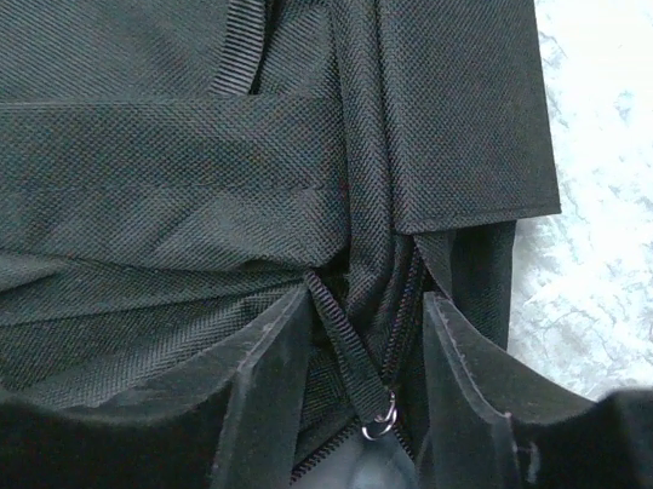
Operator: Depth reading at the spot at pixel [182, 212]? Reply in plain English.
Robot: From where the picture was taken, the spot at pixel [182, 212] is about 0.143 meters away.
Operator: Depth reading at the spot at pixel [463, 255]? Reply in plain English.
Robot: From where the picture was taken, the spot at pixel [463, 255] is about 0.158 meters away.
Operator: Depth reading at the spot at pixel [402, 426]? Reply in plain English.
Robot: From where the picture was taken, the spot at pixel [402, 426] is about 0.162 meters away.
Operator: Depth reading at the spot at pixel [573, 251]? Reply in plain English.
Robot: From where the picture was taken, the spot at pixel [573, 251] is about 0.197 meters away.
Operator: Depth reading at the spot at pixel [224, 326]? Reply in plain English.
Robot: From where the picture was taken, the spot at pixel [224, 326] is about 0.153 meters away.
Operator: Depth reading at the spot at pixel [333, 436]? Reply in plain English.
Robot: From where the picture was taken, the spot at pixel [333, 436] is about 0.157 meters away.
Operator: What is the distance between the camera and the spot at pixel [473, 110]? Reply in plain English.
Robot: From where the picture was taken, the spot at pixel [473, 110] is about 0.132 meters away.
